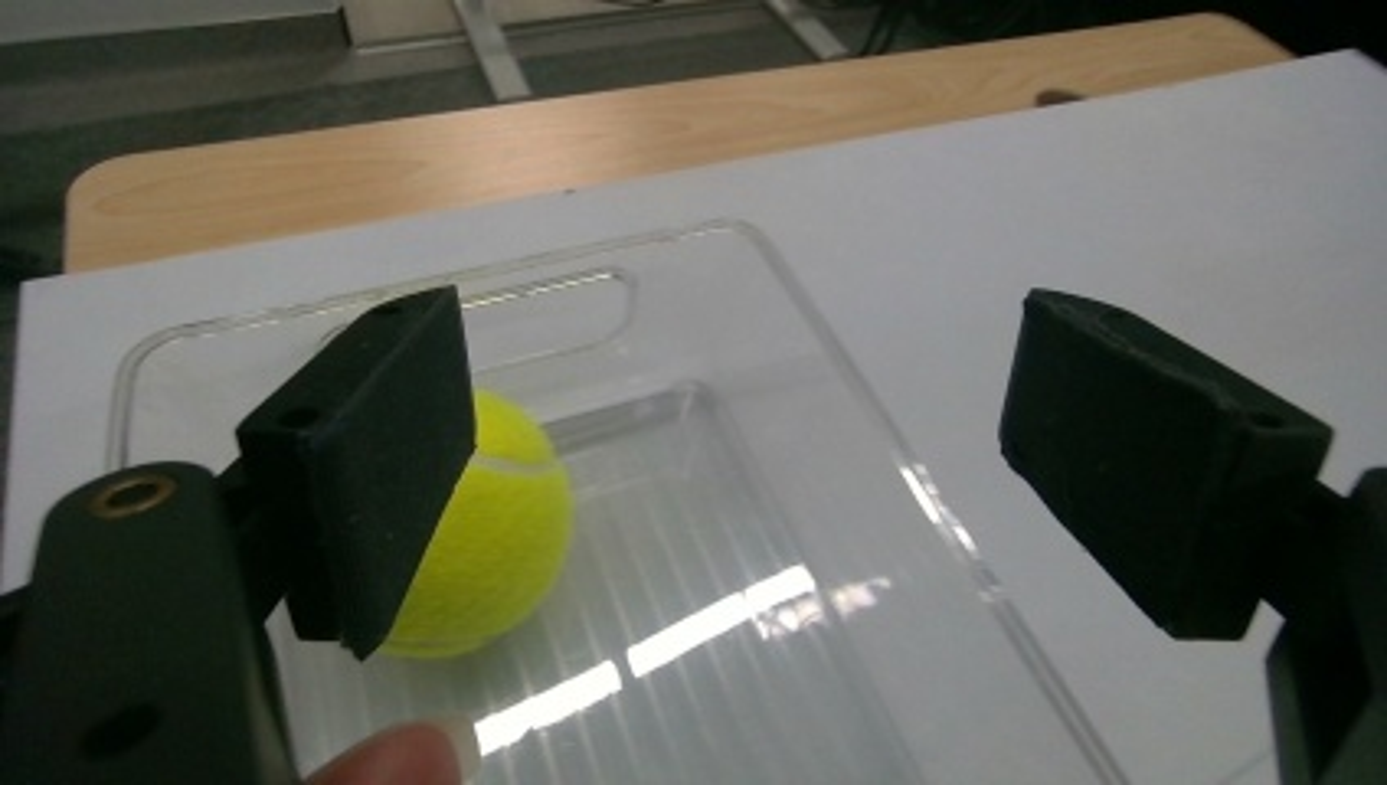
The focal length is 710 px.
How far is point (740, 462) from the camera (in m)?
0.24
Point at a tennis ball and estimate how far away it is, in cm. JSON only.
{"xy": [498, 547], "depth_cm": 15.8}
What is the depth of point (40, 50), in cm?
136.8
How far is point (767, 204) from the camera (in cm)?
32.3
